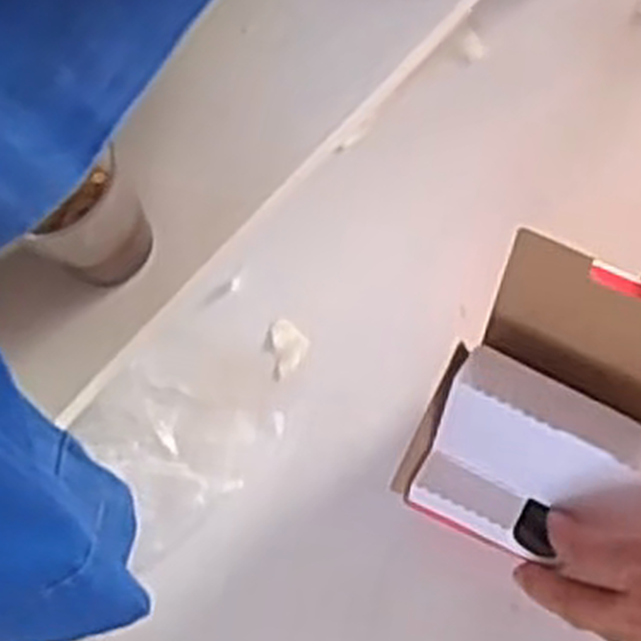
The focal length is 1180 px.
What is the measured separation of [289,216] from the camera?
26.15 inches

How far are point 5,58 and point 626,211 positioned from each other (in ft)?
1.11

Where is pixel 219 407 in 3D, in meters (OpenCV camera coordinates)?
(-0.053, 0.047, 0.636)

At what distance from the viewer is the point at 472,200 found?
26.00 inches

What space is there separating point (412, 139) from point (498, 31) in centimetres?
7.9

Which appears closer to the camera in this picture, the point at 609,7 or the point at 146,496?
the point at 146,496

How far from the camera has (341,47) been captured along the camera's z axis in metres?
0.58

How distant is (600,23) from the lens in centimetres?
67.3

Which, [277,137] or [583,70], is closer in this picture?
[277,137]

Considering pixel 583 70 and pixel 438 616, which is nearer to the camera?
pixel 438 616

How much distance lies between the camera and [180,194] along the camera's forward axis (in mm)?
574

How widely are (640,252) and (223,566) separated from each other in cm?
28.4

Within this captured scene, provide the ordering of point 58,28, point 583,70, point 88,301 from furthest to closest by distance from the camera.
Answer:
point 583,70
point 88,301
point 58,28

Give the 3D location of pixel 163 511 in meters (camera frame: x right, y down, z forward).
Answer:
(-0.079, 0.097, 0.600)

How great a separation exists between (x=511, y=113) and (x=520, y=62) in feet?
0.10

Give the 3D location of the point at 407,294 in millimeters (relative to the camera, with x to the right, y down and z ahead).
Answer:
(48, -14, 652)

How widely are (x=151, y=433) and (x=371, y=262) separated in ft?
0.49

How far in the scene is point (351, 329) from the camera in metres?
0.65

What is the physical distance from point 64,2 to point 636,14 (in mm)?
336

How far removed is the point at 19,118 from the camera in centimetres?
45.7

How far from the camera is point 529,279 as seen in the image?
54.1 centimetres

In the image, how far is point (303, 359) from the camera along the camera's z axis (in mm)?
642

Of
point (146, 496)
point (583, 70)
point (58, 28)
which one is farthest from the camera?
point (583, 70)
